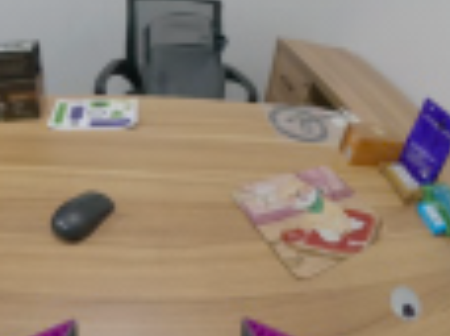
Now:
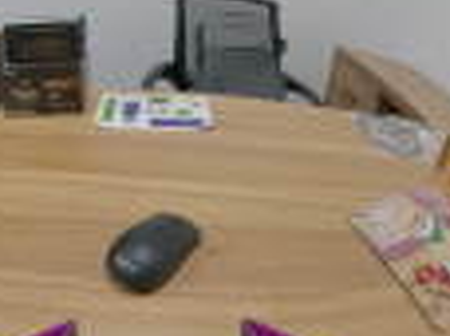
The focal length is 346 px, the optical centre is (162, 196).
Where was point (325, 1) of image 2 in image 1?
out of view
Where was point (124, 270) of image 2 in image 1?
[61, 228]
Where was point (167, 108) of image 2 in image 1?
[105, 110]
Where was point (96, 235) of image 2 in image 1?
[45, 207]
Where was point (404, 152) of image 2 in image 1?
[308, 138]
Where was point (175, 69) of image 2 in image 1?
[127, 64]
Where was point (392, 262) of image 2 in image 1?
[261, 225]
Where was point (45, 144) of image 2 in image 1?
[12, 144]
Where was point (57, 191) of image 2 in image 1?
[20, 179]
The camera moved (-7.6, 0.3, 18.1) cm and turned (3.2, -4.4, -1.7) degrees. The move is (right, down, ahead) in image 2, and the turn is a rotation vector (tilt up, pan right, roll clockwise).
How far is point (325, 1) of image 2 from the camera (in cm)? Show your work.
In image 1: out of view, so can't triangulate
Estimated depth: about 141.7 cm
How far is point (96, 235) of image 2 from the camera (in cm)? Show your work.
In image 1: (45, 207)
Lens distortion: too large to triangulate
Estimated depth: about 36.7 cm
